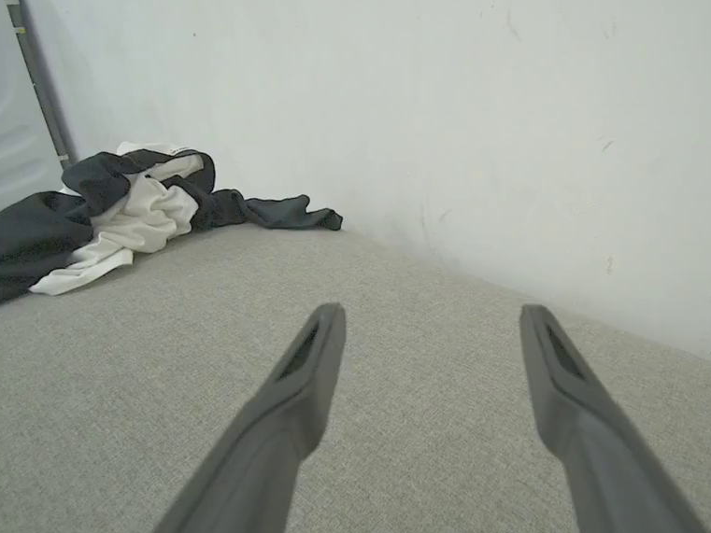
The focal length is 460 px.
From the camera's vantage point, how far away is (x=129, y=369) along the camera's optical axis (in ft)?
1.122

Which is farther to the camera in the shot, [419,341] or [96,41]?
[96,41]

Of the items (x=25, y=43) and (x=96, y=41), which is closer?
(x=96, y=41)

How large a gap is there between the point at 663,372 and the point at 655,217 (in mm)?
181

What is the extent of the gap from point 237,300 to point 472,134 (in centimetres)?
32.4

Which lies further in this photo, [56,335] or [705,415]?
[56,335]

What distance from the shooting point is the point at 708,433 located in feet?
0.816

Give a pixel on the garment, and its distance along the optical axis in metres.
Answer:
(83,218), 0.485 metres

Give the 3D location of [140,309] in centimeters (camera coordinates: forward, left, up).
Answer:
(41.4, 17.4, -3.5)

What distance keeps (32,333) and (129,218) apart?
15.1 cm

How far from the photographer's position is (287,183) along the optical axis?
86.1cm

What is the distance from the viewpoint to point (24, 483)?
27.3 centimetres

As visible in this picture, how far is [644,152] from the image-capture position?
398mm

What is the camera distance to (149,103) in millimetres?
1129

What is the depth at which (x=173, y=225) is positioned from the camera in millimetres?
536

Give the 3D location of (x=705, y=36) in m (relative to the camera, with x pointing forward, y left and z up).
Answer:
(0.327, -0.284, 0.189)

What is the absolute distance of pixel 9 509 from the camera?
0.261 meters

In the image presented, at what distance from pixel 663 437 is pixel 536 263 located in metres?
0.312
